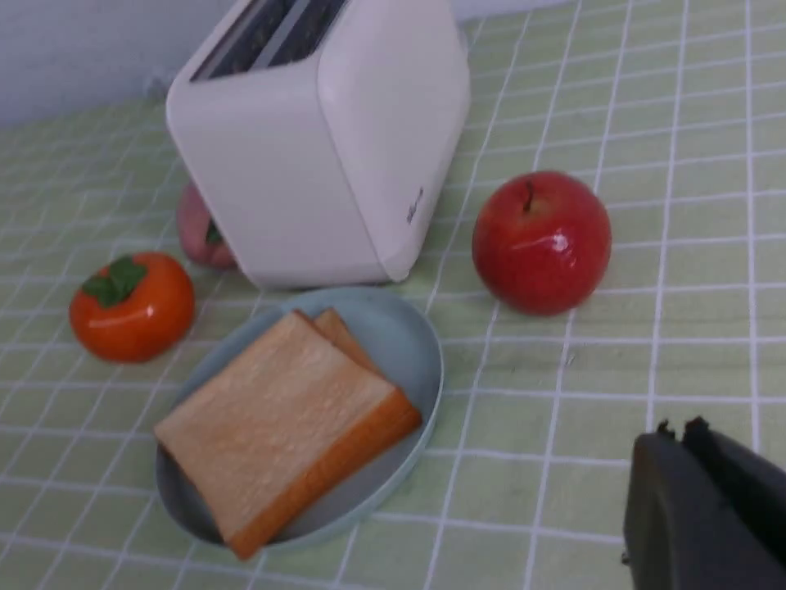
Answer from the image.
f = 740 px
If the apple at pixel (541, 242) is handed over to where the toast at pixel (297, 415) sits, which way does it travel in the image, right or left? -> left
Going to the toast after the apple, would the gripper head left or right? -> left
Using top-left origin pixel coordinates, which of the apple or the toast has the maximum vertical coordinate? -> the toast
